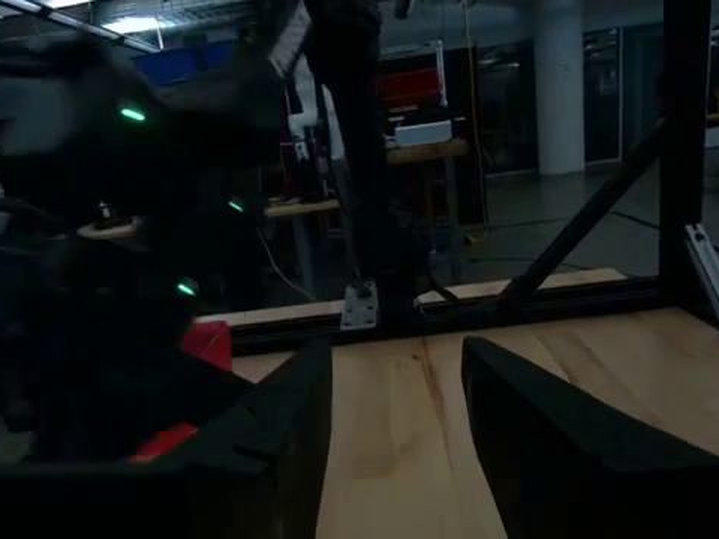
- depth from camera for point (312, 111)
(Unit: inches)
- The camera is 108.0 in from point (312, 111).
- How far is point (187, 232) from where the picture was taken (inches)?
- Point (187, 232) sits about 10.8 in away.
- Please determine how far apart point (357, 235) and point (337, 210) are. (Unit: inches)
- I get 93.7 in.
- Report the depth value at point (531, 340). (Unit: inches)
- Close to 23.5 in.
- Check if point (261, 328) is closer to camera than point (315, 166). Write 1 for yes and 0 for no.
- 1
